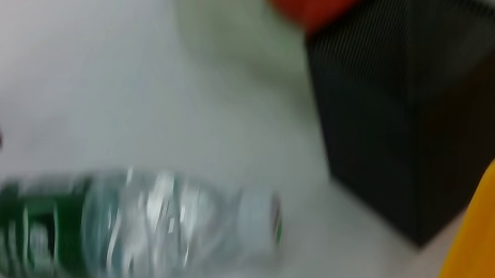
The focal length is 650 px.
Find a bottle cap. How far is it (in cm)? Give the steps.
Position in the image: (259, 214)
Edges: (259, 191), (259, 255)
Span in pixels = 255 - 191 = 64 px
Actual span ≈ 3.3 cm
Depth = focal length · actual span / span in pixels = 650 · 3.3 / 64 = 33.5 cm
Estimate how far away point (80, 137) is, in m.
0.450
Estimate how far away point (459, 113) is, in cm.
28.6
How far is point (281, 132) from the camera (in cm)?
41.9
